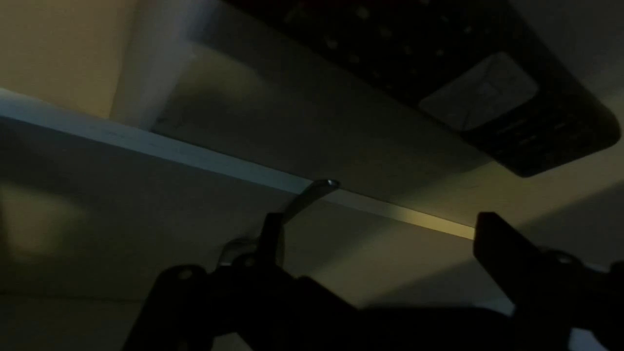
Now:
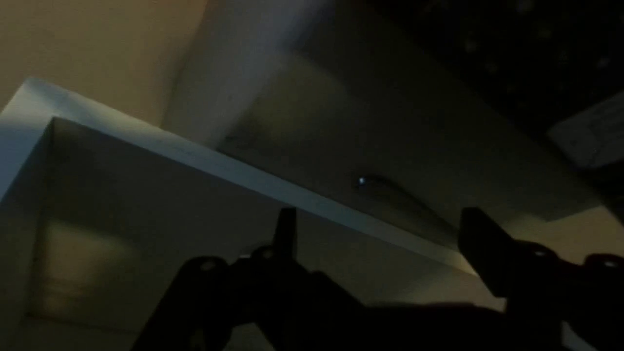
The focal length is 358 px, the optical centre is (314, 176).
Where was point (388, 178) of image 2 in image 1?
[314, 145]
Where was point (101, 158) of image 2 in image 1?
[42, 144]
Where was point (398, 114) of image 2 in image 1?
[307, 92]
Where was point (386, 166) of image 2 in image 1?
[309, 136]
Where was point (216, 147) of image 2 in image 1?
[150, 128]
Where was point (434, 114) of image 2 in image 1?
[338, 90]
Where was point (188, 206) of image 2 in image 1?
[135, 181]
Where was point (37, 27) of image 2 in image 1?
out of view
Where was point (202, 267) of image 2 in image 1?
on the gripper
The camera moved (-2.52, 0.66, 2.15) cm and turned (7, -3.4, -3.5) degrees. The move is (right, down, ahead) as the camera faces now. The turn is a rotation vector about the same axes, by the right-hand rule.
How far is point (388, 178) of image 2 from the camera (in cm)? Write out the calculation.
Same point in image 1: (314, 145)
Lens distortion: small
Corrected for the turn = (314, 145) rotated by (-7, 3.4, 3.5) degrees = (336, 189)
Disparity in x = 336 - 388 = -52 px
Pixels from centre = 336 - 314 = 22 px
Depth = (focal length · move right - pixels from centre · move ahead) / disparity = (358 · (-2.52) - 22 · 2.15) / (-52) = (-902.16 - 47.3) / (-52) = -949.46 / (-52) = 18.3 cm
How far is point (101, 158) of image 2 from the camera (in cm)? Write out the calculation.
Same point in image 1: (42, 144)
Lens distortion: small
Corrected for the turn = (42, 144) rotated by (-7, 3.4, 3.5) degrees = (77, 173)
Disparity in x = 77 - 101 = -24 px
Pixels from centre = 77 - 314 = -237 px
Depth = (focal length · move right - pixels from centre · move ahead) / disparity = (358 · (-2.52) - (-237) · 2.15) / (-24) = (-902.16 - (-509.55)) / (-24) = -392.61 / (-24) = 16.4 cm
